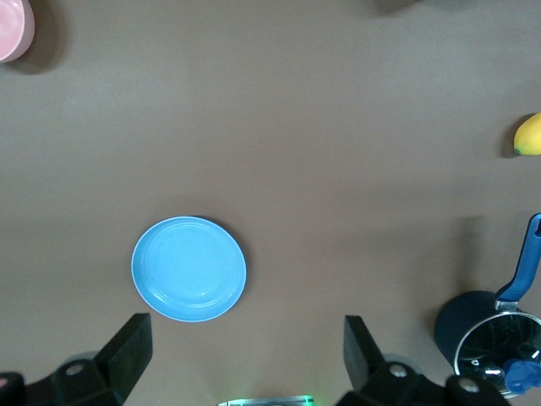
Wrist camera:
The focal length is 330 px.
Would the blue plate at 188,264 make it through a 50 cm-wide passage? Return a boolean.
true
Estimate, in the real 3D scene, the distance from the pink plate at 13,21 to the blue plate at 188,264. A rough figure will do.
They're about 45 cm apart.
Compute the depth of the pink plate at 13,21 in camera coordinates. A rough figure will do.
Maybe 48 cm.
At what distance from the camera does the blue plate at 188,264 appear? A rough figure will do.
It's roughly 58 cm from the lens.
